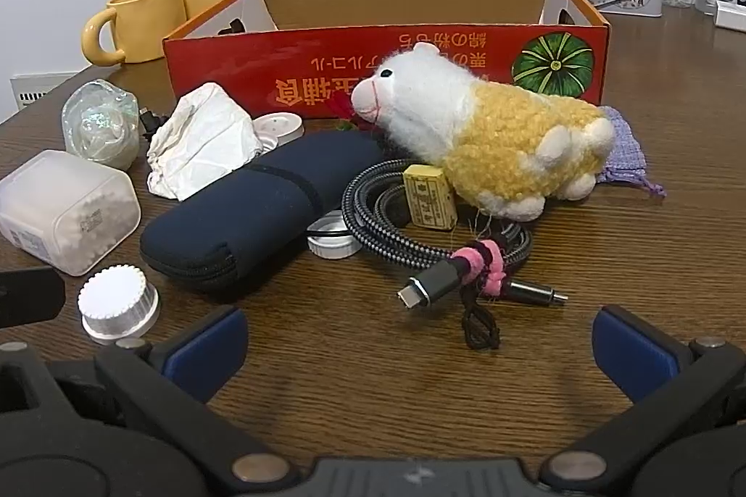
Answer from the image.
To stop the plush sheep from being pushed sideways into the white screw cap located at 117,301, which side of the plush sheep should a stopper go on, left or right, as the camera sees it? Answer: left
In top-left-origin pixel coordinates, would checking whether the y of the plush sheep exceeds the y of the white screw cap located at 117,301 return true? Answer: no
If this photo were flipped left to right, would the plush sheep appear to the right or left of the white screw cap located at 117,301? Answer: left
